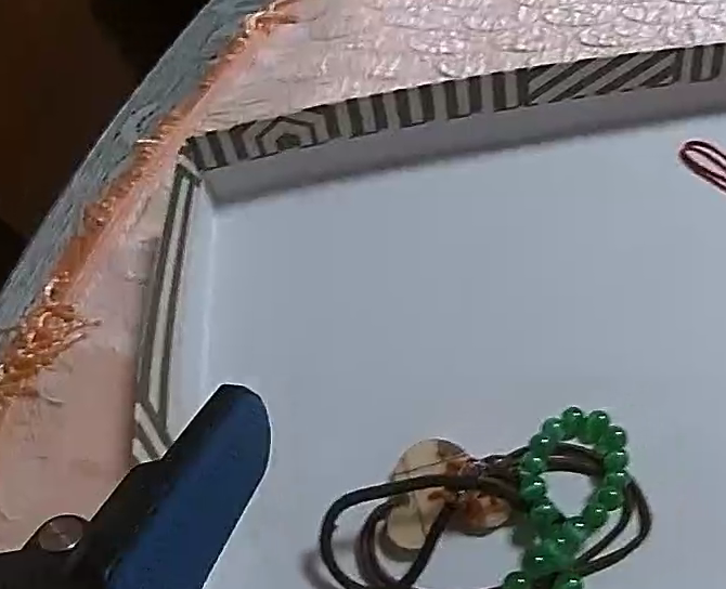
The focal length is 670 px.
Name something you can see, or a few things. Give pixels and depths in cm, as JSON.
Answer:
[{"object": "tray", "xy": [510, 99], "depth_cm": 26.6}]

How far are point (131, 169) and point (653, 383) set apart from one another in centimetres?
27.0

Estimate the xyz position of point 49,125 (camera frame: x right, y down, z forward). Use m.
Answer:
(-0.362, -0.172, 0.676)

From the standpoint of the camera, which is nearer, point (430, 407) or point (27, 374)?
point (430, 407)

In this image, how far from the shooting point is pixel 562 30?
0.341 meters

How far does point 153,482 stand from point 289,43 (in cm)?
33.4

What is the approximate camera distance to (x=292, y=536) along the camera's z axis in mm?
195

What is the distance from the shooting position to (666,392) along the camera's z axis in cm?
19.5

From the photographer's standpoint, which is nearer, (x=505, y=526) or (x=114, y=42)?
(x=505, y=526)

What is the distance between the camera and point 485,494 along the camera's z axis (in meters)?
0.184

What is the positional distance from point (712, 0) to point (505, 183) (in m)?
0.217

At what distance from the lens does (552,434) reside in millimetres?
189

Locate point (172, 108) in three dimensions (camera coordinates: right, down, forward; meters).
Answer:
(-0.116, -0.103, 0.372)

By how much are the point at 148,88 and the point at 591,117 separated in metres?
0.276

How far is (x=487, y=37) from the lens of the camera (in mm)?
350

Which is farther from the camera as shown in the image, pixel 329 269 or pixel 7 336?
pixel 7 336

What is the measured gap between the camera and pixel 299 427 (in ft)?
0.717

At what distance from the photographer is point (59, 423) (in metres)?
0.243
